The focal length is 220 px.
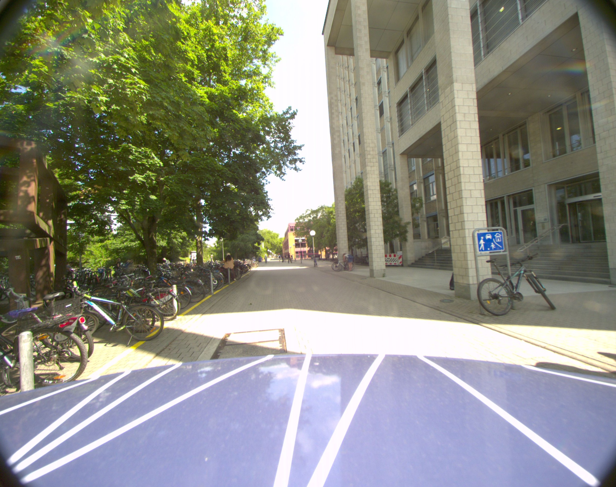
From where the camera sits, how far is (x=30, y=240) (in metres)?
6.69

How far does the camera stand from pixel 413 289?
26.3 feet

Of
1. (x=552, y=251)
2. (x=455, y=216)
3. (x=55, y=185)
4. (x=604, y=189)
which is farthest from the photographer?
(x=552, y=251)

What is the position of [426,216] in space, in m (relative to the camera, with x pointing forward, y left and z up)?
(23.32, -12.67, 3.16)

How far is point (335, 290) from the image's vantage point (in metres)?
8.82

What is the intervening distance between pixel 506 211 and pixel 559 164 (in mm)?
3447

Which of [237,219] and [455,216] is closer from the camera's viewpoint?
[455,216]

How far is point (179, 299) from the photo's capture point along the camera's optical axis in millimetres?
5847

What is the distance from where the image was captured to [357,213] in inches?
800

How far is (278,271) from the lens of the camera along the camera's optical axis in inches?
803

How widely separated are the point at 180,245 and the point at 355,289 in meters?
27.4

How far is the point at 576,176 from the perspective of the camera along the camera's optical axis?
36.5 feet

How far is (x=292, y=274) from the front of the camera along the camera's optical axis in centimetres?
1661

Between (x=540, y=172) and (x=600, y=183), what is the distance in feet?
25.7

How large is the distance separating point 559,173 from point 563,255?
5810 mm

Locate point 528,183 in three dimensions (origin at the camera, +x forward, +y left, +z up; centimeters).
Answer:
(1324, -1345, 379)

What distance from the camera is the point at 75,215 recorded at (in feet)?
35.1

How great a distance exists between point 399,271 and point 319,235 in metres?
24.5

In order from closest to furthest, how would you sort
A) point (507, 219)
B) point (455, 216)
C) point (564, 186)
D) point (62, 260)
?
point (455, 216), point (62, 260), point (564, 186), point (507, 219)

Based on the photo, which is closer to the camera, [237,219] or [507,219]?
[237,219]

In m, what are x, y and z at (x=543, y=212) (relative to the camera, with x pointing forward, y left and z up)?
(12.60, -13.65, 1.92)

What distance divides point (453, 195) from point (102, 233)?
53.6 ft

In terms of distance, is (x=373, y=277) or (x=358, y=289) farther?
(x=373, y=277)
